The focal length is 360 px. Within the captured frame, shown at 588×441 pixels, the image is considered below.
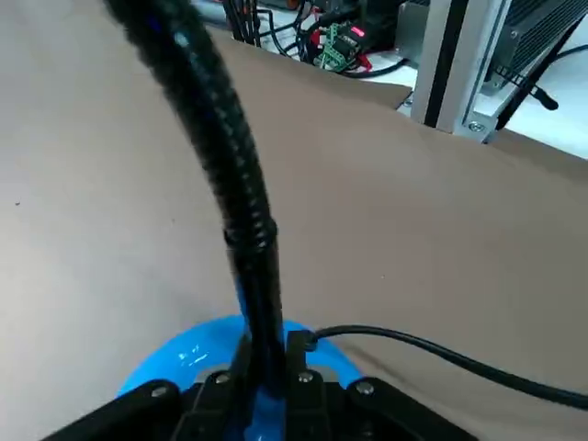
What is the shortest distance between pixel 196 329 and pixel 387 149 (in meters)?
0.19

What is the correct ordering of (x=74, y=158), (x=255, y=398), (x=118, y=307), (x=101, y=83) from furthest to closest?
(x=101, y=83) > (x=74, y=158) > (x=118, y=307) > (x=255, y=398)

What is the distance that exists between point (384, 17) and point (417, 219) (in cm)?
26.4

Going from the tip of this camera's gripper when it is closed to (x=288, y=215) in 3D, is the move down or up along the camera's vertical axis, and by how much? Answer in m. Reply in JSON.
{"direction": "up", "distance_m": 0.059}

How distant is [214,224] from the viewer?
0.25 m

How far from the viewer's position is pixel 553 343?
7.03 inches

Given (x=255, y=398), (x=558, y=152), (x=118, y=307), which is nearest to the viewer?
(x=255, y=398)

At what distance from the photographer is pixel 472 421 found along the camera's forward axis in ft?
0.53

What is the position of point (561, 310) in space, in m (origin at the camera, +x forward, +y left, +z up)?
(0.188, -0.142, -0.047)

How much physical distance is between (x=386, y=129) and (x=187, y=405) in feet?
0.82

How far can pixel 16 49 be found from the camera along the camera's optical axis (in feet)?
1.50

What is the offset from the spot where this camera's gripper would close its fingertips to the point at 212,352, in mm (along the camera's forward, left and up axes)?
(22, 33, -11)

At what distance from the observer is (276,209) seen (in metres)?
0.25

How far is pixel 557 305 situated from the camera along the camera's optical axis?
19.0 centimetres

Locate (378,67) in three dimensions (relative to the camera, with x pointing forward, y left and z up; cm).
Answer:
(37.4, -8.8, 16.4)

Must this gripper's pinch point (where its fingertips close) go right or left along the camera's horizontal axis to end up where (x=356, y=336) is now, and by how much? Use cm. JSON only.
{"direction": "right", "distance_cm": 4.2}

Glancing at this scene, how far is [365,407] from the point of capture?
0.10 m

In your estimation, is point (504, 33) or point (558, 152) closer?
point (558, 152)

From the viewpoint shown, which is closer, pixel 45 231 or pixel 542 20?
pixel 45 231

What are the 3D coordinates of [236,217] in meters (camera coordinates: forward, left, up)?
(0.061, 0.010, 0.001)

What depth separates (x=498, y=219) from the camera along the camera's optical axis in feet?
0.74

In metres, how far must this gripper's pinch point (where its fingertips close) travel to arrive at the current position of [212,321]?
0.05

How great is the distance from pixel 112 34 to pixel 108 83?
0.12m

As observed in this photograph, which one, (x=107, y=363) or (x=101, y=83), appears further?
(x=101, y=83)

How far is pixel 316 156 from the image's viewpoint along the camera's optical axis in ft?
0.91

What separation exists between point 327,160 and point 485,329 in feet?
0.51

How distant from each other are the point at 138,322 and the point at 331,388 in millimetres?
142
